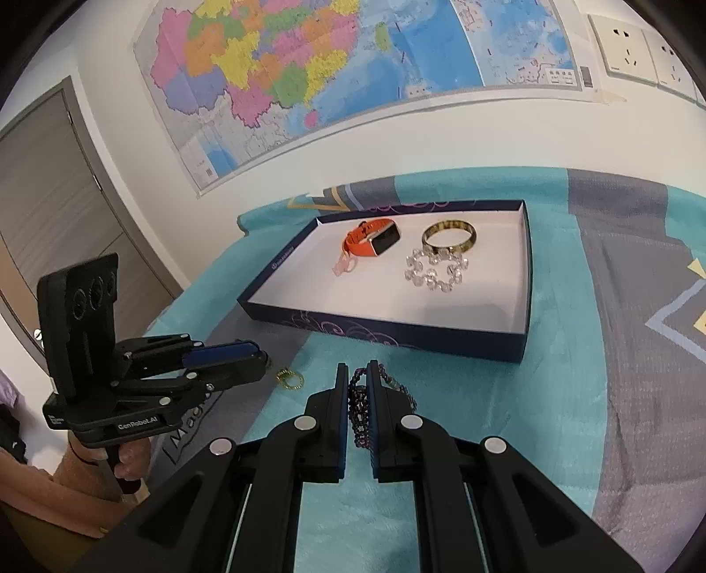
Estimate depth: the tray at (x=527, y=282). Give it in millimeters. Digits only. Answer: 173
Identify whichever of the spot at (x=352, y=139) and the spot at (x=138, y=278) lies farther from the camera. Answer: spot at (x=138, y=278)
Determine whether the spot at (x=251, y=411) is located at a distance greater than 90mm from the camera. Answer: Yes
